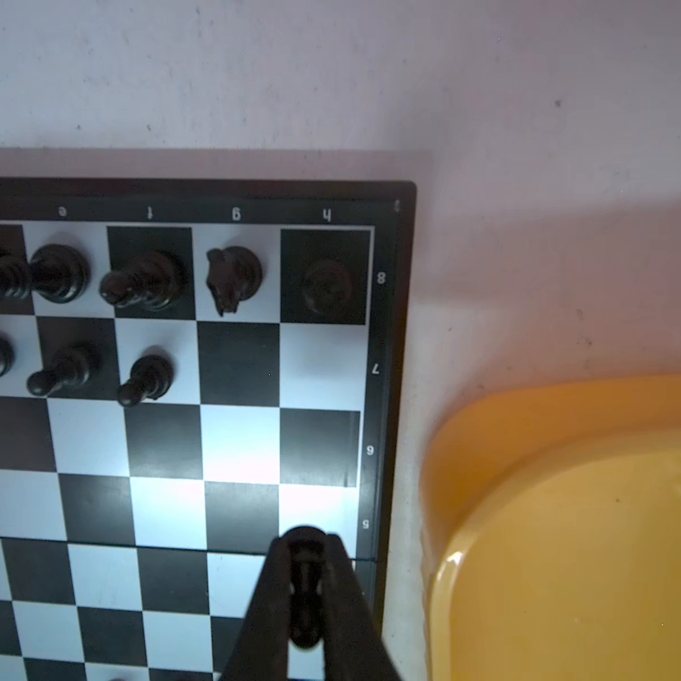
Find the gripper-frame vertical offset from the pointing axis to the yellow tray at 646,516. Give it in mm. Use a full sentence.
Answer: The TCP, moving up or down in gripper coordinates to center on the yellow tray at 646,516, needs to go 50 mm down.
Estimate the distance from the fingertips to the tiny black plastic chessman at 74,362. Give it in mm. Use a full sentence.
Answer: The tiny black plastic chessman at 74,362 is located 106 mm from the end effector's fingertips.
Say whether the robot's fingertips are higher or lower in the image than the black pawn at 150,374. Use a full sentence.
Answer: The robot's fingertips are lower in the image.
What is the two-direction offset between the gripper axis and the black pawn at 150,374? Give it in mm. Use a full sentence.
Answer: For the TCP to aim directly at the black pawn at 150,374, the required in-plane correction is 54 mm to the left and 13 mm up.
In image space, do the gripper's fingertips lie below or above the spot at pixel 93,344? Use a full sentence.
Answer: The gripper's fingertips appear below the spot at pixel 93,344 in the photo.
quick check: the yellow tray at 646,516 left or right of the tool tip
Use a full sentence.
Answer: To reach the yellow tray, the hand has to go right.
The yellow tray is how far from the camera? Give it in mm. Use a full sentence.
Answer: The yellow tray sits 164 mm from the camera.
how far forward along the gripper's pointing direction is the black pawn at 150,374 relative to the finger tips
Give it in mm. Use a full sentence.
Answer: The remaining forward travel before the fingers are even with the black pawn at 150,374 is 59 mm.
